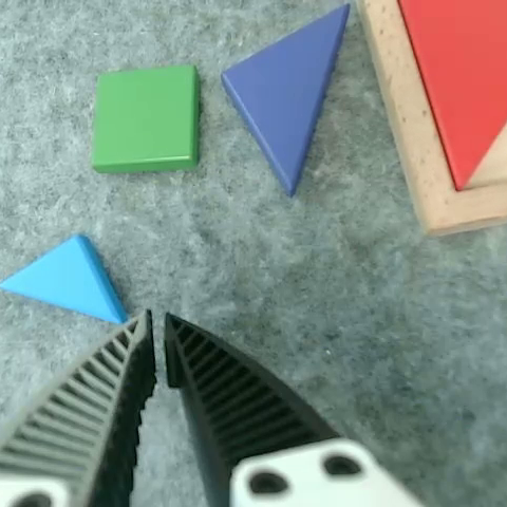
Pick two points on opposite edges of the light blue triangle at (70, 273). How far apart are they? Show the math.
Physical size: about 2.5 cm
Endpoints: (61, 306), (82, 235)
Size in the image = sqrt((82 - 61)^2 + (306 - 235)^2) = 74 px
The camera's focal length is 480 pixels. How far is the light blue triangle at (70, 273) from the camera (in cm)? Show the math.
Distance = focal length * physical size / size in the image = 480 * 2.5 / 74 = 16.2 cm
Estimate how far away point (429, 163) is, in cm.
14.3
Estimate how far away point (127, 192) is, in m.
0.17
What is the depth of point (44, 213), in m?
0.17
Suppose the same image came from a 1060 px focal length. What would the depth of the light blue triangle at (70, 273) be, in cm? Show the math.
Distance = focal length * physical size / size in the image = 1060 * 2.5 / 74 = 35.8 cm
